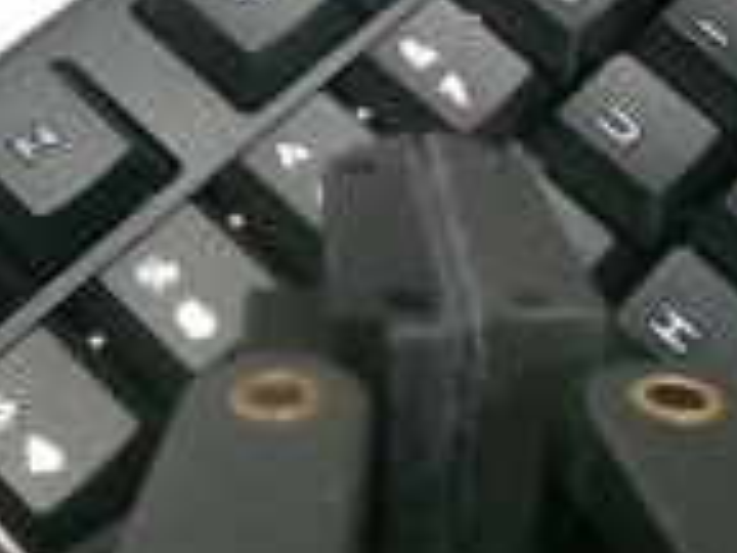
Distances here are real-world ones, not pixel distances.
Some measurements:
Question: How far is pixel 222,268 located from pixel 550,325? Roughly is fine.
Answer: About 4 centimeters.

Question: hey which is further back, pixel 555,371 or pixel 222,268
Answer: Pixel 222,268.

Question: What's the camera depth reading for pixel 647,222? Roughly is fine.
Answer: About 12 centimeters.

Question: If you measured straight from pixel 647,222 to pixel 386,524 with a ruler, what would you get? Roughly is fine.
Answer: About 5 centimeters.

Question: Please report the distance between the lens and pixel 550,325. Roughly is fine.
Answer: About 8 centimeters.

Question: Estimate depth: pixel 12,463. Roughly is fine.
Answer: About 10 centimeters.

Question: What depth would a depth sensor at the camera report for pixel 386,524? Roughly is fine.
Answer: About 9 centimeters.

Question: What distance is pixel 222,304 from the camera at? Roughly is fine.
Answer: About 11 centimeters.

